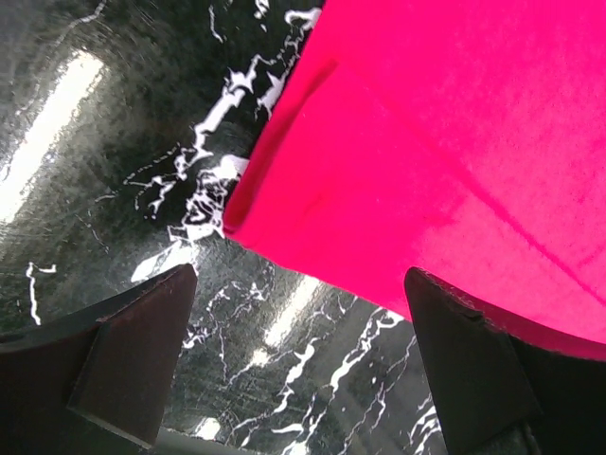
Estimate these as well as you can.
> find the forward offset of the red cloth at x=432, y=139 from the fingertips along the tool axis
Approximately 9.5 cm.
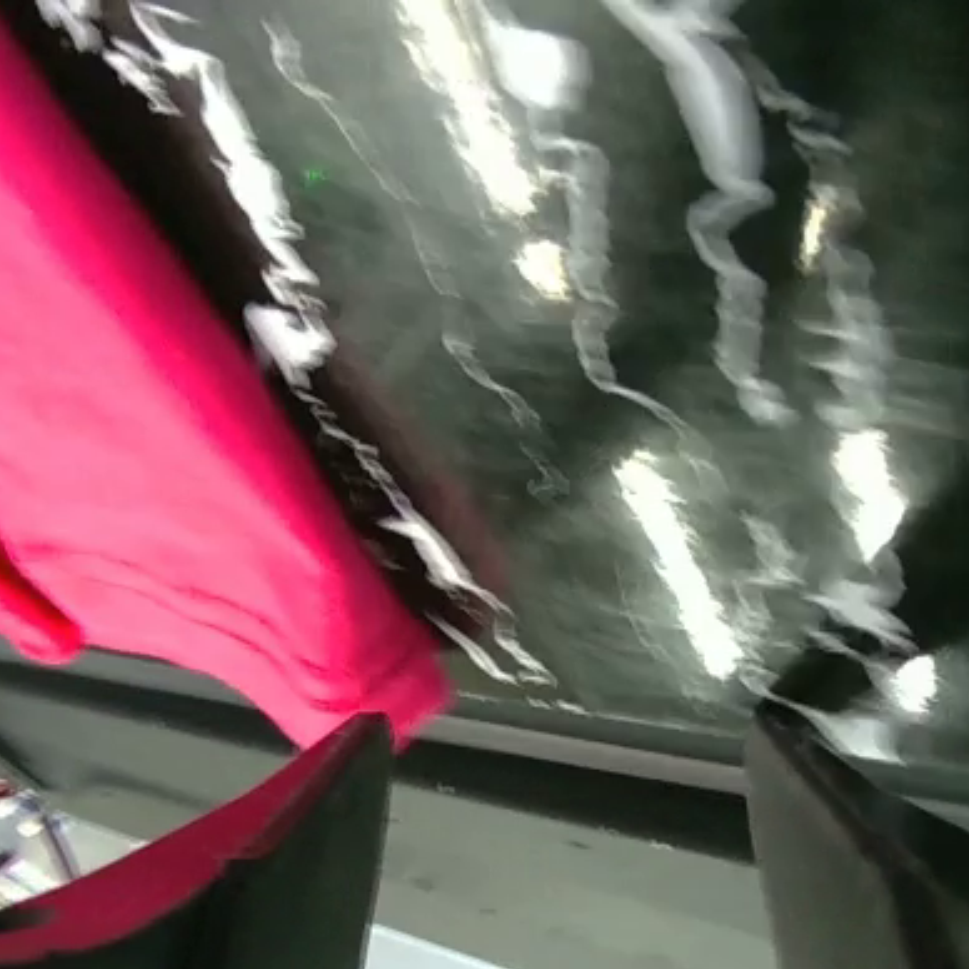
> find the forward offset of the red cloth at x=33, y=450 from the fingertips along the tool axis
Approximately 4.4 cm.
